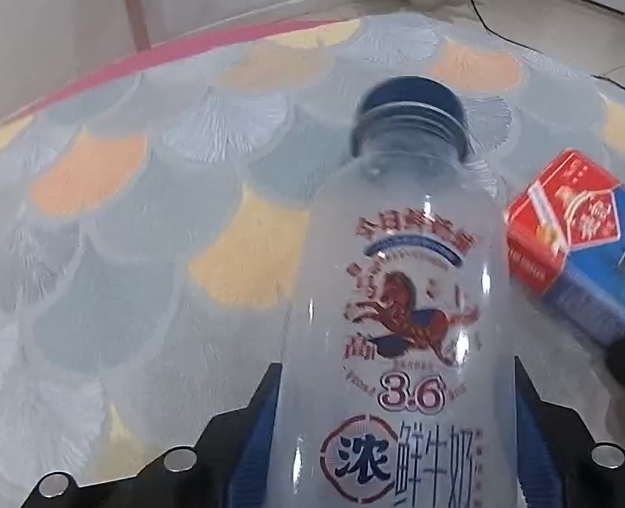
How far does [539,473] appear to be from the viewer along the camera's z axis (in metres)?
0.073

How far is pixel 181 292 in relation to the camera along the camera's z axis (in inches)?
5.81

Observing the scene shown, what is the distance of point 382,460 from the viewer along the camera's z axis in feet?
0.263

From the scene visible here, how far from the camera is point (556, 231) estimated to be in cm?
13.4

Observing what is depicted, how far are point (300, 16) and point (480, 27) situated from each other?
0.760m

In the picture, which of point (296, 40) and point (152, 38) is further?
point (152, 38)

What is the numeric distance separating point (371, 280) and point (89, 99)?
0.189 m

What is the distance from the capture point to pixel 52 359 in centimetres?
13.6

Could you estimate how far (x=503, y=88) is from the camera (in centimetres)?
20.0

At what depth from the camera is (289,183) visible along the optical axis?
0.559 feet

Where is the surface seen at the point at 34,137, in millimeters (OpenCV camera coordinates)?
(-143, -57, 192)

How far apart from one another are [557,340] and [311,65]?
0.166 metres

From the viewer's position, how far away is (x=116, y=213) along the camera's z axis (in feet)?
0.543

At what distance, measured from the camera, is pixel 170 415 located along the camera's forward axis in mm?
127

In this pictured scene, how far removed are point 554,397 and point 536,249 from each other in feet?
0.160

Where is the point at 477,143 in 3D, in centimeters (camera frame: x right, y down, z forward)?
(6.9, -4.8, 18.0)

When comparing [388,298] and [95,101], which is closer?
[388,298]

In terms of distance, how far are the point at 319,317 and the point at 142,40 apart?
1.443 m

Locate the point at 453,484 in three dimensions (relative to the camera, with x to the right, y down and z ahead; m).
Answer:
(0.026, 0.045, 0.077)

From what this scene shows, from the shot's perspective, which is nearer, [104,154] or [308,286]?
[308,286]

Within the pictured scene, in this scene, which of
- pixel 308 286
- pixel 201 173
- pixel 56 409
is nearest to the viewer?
pixel 308 286

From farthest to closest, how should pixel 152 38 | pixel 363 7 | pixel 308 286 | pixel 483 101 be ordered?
pixel 363 7 > pixel 152 38 > pixel 483 101 > pixel 308 286

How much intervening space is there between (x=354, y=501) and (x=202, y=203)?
12.1 centimetres
